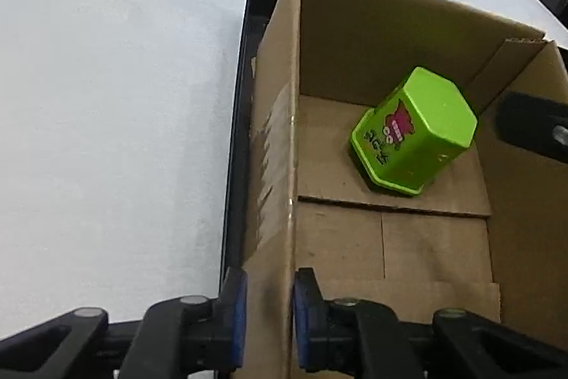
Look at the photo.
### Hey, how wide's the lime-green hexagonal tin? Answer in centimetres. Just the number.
4.9

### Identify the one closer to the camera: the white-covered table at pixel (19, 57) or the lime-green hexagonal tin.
lime-green hexagonal tin

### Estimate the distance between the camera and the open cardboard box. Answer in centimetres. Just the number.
22.9

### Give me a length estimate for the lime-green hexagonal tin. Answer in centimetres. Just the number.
7.2

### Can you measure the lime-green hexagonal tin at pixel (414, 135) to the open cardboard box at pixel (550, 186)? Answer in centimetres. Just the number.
8.3

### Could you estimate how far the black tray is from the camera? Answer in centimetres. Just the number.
26.5

